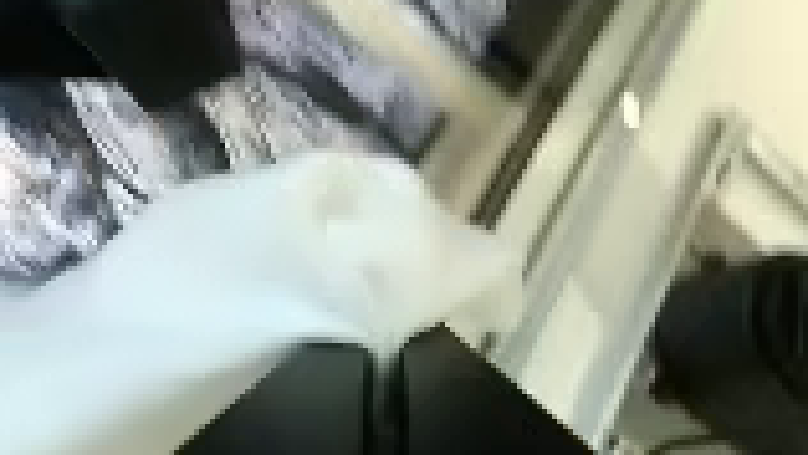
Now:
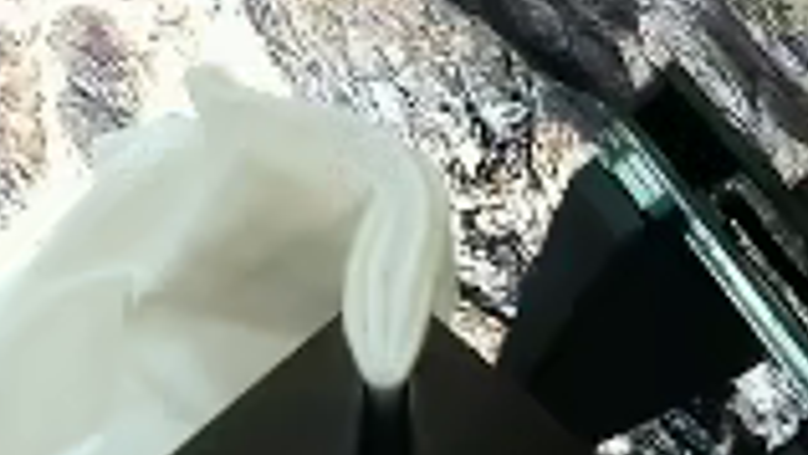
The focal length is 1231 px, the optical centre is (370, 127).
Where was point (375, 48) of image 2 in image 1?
out of view
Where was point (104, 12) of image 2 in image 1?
out of view
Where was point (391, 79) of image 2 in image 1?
out of view
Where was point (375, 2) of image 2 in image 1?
out of view
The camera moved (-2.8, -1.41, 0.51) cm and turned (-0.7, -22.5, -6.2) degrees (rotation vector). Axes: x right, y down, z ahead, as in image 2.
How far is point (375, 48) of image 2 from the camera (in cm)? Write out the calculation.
Same point in image 1: out of view, so can't triangulate
Depth ~ 58.6 cm
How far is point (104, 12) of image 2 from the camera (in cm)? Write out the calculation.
Same point in image 1: out of view, so can't triangulate
Depth ~ 56.5 cm
